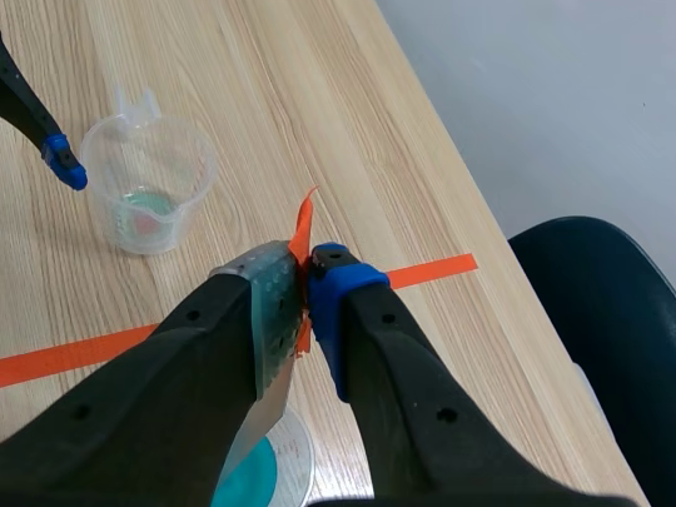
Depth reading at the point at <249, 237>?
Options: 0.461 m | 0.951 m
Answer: 0.461 m
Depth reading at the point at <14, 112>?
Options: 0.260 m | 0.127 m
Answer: 0.260 m
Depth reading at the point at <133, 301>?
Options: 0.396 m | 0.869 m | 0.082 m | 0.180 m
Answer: 0.396 m
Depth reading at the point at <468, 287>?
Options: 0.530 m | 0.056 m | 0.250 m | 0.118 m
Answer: 0.530 m
